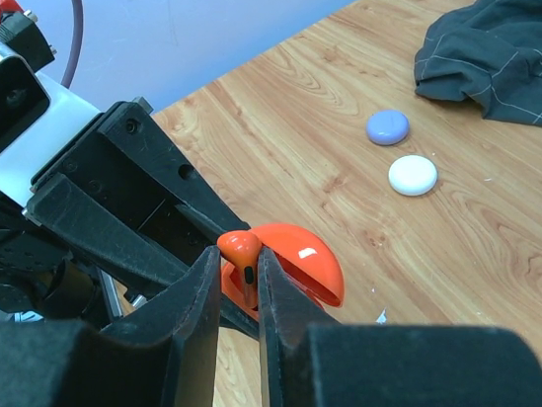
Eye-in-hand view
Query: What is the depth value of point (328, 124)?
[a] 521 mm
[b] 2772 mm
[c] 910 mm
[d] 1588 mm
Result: a
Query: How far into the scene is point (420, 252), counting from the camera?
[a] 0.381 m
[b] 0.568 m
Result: a
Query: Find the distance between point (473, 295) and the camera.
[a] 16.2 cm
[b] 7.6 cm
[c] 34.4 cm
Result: c
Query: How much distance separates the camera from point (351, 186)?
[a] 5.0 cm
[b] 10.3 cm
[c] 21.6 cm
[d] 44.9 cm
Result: d
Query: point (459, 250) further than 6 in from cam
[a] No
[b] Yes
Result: b
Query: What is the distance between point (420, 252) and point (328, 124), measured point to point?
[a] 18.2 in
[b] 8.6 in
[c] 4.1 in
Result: b
